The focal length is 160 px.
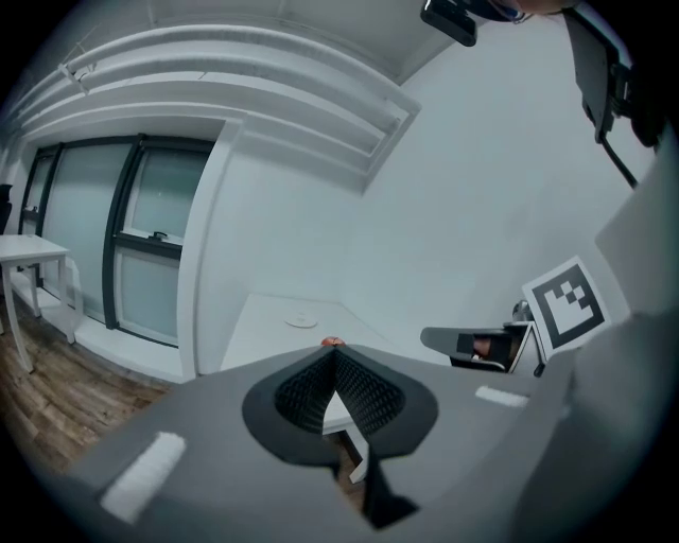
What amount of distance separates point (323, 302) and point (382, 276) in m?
0.47

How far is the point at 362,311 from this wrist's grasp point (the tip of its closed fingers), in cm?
78.4

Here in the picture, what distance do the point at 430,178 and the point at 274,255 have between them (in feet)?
3.02

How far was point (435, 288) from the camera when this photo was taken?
0.51 meters

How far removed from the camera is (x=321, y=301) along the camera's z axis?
108.3cm

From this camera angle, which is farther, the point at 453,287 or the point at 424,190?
the point at 424,190

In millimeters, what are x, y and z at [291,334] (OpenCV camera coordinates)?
(-172, 238, 549)

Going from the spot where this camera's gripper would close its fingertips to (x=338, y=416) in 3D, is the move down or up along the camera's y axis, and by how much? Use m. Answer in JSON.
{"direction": "down", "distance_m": 0.238}

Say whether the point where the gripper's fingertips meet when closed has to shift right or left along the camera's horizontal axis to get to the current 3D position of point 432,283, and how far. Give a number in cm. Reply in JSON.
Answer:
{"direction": "right", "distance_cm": 33.0}

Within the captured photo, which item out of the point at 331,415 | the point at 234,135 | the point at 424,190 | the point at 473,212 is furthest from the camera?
the point at 234,135

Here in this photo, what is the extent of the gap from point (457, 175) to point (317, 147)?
35.69 inches

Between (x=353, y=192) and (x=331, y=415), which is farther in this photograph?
(x=353, y=192)

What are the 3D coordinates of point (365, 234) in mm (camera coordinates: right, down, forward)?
(173, -223, 998)

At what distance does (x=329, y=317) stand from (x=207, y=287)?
74.8 cm

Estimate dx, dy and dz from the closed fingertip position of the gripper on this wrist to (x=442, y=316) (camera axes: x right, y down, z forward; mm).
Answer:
(336, 101, 352)

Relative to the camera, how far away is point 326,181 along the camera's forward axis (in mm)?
1004

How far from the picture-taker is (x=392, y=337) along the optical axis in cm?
63.5

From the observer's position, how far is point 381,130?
881 millimetres

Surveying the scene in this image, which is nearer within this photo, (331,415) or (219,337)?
(331,415)

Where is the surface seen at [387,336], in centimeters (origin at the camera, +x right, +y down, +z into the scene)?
(21.7, 29.5, 65.7)

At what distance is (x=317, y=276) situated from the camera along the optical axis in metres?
1.05

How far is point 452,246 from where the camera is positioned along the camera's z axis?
480mm

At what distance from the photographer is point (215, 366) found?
840 mm

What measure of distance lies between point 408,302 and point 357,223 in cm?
71.3

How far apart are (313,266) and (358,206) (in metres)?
0.54

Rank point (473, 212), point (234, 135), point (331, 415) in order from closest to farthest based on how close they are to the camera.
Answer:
1. point (331, 415)
2. point (473, 212)
3. point (234, 135)

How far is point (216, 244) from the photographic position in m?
0.80
